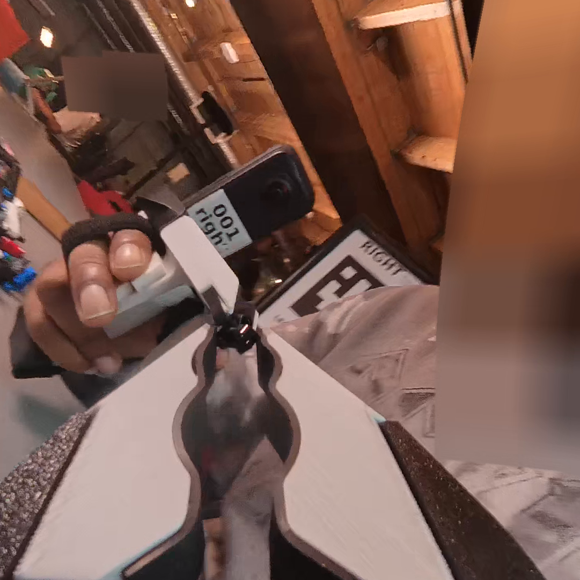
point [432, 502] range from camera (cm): 7
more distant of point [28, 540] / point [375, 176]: point [375, 176]
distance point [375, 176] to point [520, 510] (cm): 488
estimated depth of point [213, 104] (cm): 411
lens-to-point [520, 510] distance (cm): 22
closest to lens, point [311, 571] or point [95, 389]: point [311, 571]
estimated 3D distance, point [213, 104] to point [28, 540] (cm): 440
